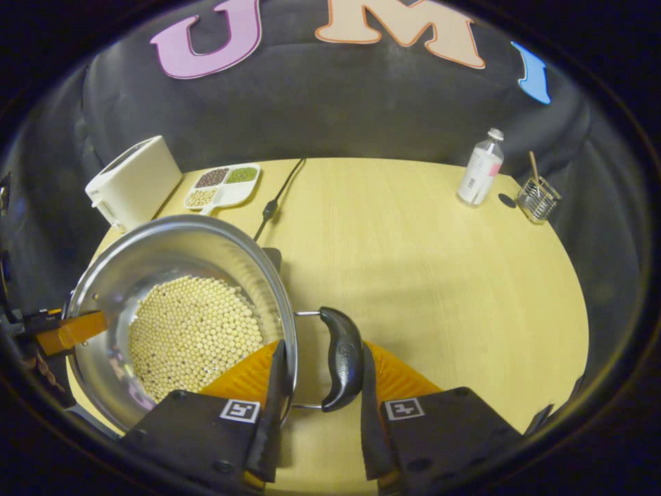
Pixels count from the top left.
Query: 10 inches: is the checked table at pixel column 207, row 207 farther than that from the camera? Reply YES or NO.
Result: Not in this picture
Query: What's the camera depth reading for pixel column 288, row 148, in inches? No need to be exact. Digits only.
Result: 18
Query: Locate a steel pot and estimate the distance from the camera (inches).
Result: column 166, row 252, 7 inches
